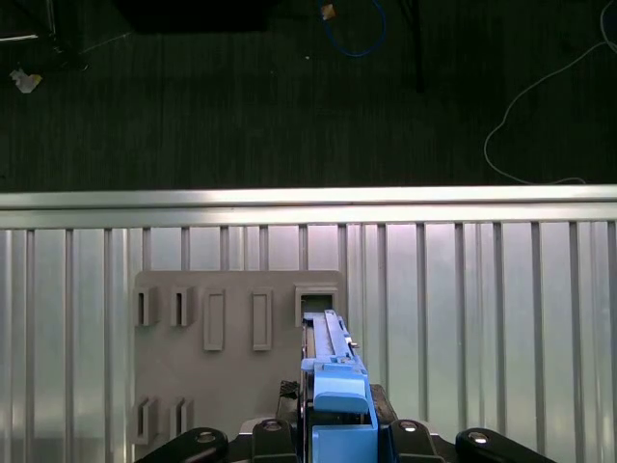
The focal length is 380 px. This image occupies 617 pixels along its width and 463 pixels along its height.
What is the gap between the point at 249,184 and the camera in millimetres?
1217

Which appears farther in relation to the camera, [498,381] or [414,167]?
[414,167]

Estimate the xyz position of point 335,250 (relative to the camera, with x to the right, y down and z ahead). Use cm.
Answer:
(2.7, 1.4, 38.8)

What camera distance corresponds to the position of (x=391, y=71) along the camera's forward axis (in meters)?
1.228

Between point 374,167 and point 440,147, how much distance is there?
22.3 cm

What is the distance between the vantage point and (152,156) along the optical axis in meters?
1.213

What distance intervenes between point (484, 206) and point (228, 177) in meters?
0.947

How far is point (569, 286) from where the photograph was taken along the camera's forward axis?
39.0cm

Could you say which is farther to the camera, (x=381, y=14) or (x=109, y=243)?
(x=381, y=14)

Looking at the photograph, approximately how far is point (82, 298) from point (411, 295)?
0.334m

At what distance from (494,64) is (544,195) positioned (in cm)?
106.0

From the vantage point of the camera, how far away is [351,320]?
0.385 meters

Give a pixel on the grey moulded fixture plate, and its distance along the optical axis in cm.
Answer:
[231, 386], 37.1 cm

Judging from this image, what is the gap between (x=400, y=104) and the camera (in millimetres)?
1226

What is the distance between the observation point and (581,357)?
38.9cm

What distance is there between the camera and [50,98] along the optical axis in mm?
1210

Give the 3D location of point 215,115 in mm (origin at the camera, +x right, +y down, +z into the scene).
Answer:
(-299, -387, 1218)

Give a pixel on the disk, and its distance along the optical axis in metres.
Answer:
(333, 371), 0.132 metres
